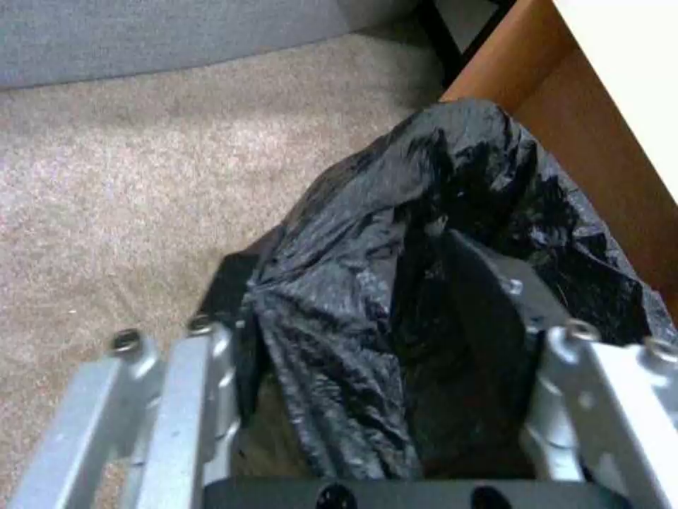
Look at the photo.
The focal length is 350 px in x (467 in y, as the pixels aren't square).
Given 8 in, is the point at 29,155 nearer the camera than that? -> No.
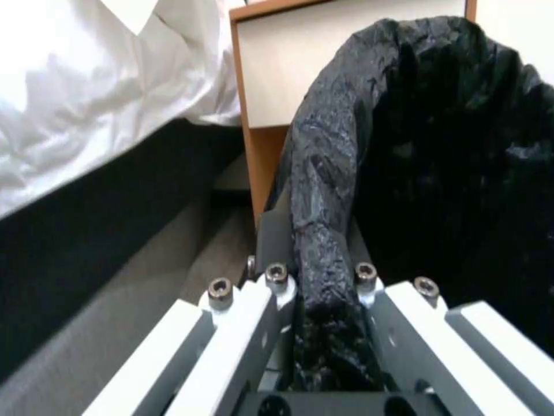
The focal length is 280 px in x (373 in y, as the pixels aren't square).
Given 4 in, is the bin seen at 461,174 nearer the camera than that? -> No.
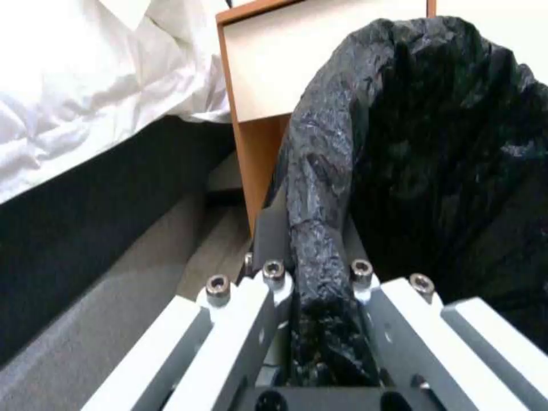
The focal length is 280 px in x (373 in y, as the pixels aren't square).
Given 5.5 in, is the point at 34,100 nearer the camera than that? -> No.
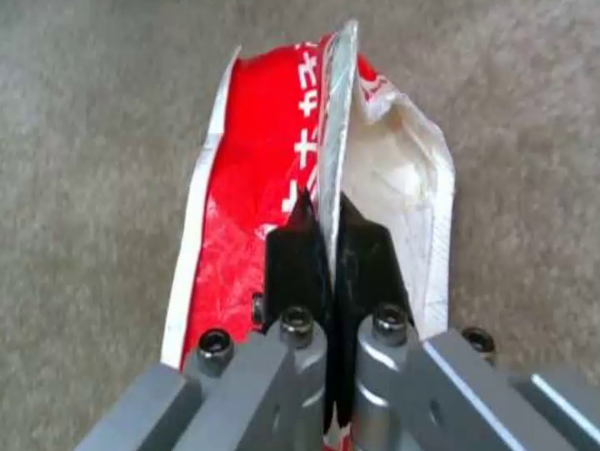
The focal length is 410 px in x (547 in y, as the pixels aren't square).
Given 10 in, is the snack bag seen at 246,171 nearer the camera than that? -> Yes.
